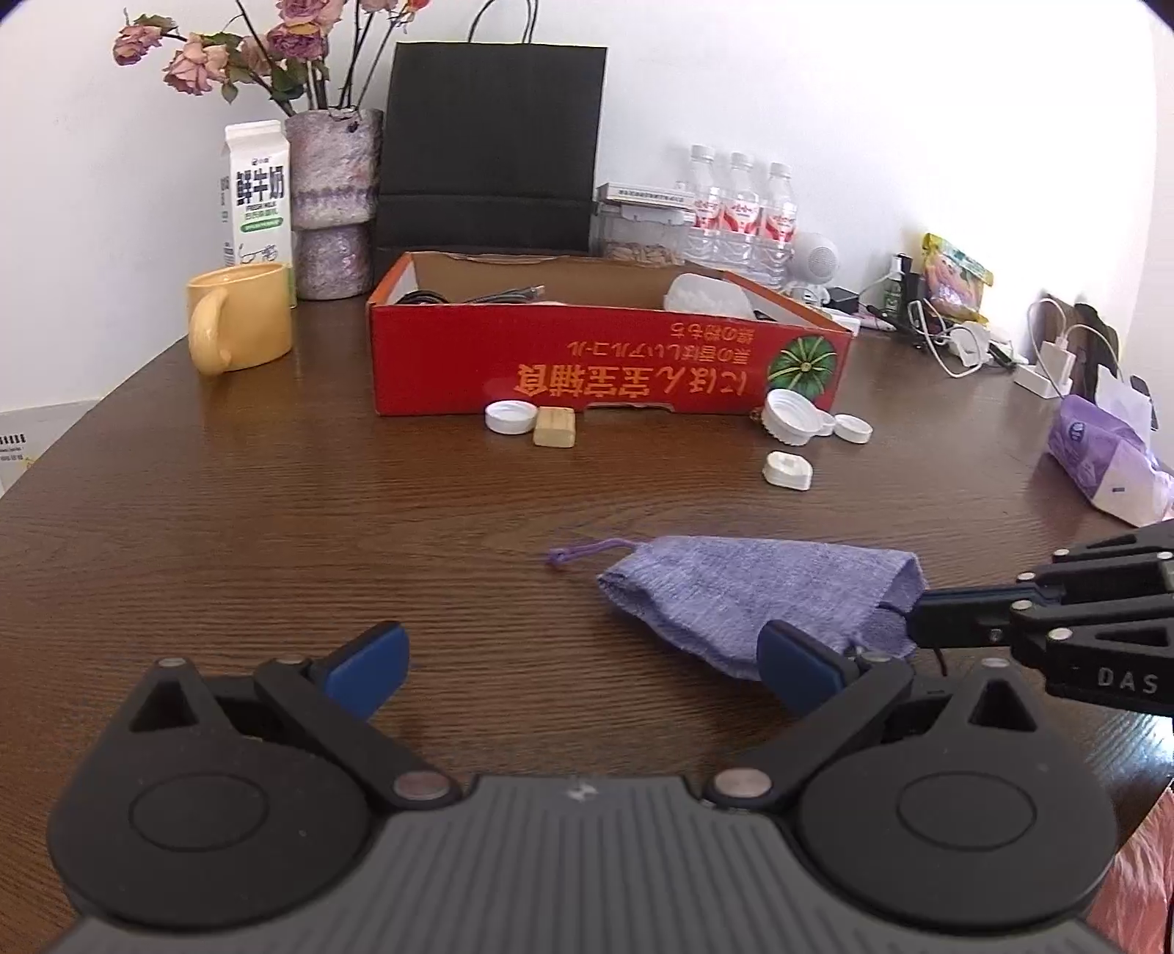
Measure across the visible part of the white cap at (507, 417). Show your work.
Real size ≈ 3.0 cm
Endpoints: (485, 417), (536, 417)
Size in the image = 536 − 485 = 51 px
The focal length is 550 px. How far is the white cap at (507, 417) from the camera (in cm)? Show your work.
Distance from the camera = focal length × real size / size in the image = 550 × 3.0 / 51 = 32.4 cm
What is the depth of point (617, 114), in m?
0.62
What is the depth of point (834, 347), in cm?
35.7
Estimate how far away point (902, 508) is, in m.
0.29
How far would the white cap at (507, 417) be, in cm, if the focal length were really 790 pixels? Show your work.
Distance from the camera = focal length × real size / size in the image = 790 × 3.0 / 51 = 46.5 cm
